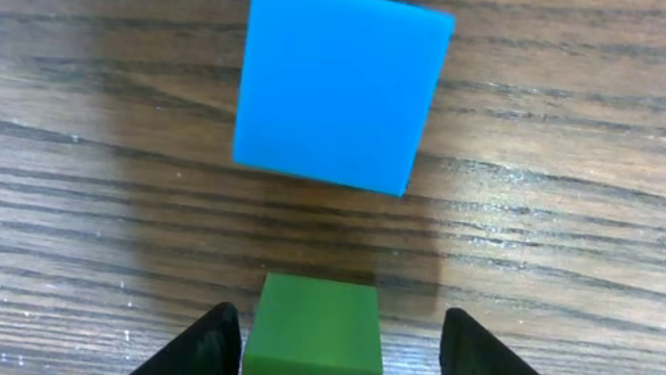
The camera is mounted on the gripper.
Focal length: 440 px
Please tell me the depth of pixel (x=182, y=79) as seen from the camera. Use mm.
86 mm
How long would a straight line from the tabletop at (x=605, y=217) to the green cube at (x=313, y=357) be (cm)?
7.0 cm
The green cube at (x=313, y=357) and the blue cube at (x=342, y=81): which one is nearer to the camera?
The blue cube
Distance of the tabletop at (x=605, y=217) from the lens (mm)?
95 mm
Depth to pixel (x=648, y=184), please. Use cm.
9.1 cm
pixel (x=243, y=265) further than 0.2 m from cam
No
